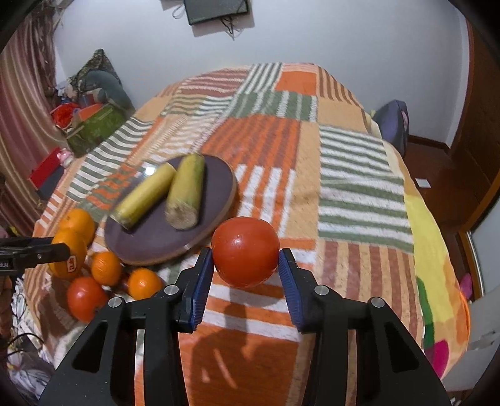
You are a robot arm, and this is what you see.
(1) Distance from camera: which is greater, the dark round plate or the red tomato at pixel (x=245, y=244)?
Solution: The dark round plate
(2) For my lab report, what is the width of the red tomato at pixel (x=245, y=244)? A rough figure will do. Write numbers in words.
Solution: Forty millimetres
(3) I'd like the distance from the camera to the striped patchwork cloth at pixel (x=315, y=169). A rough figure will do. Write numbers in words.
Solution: Two hundred forty-six millimetres
